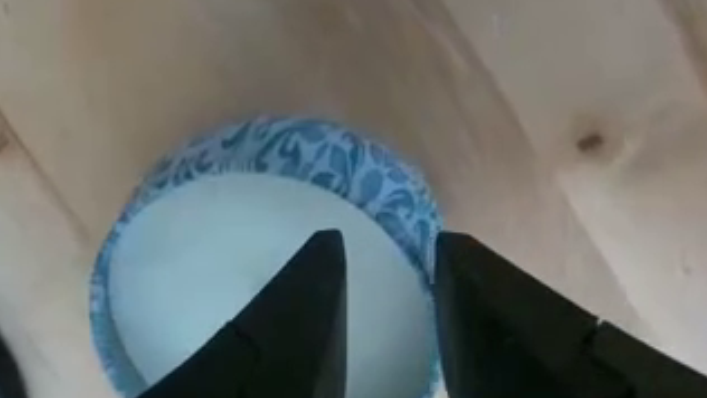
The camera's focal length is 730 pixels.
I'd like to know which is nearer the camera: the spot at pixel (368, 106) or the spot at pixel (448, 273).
the spot at pixel (448, 273)

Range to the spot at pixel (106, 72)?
14 cm

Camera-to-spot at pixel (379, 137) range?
14 cm

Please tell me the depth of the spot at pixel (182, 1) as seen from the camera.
14 cm

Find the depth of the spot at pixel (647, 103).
13 cm

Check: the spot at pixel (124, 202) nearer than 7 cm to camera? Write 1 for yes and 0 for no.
0

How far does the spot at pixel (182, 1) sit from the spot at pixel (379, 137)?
5 cm

